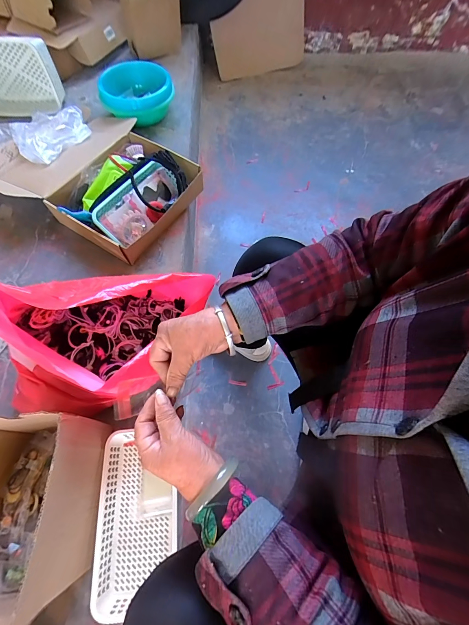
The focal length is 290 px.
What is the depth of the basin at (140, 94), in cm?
99.5
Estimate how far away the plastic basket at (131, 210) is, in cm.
76.3
